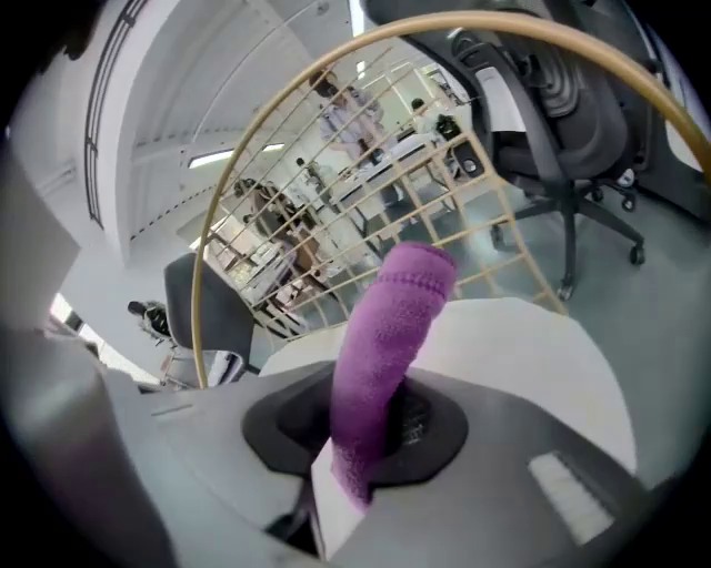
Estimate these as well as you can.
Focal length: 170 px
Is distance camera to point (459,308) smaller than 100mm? No.
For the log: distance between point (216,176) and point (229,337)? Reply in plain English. ~4858mm
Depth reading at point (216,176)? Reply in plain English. Looks like 3013mm.
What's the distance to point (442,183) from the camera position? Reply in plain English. I'd estimate 932mm.
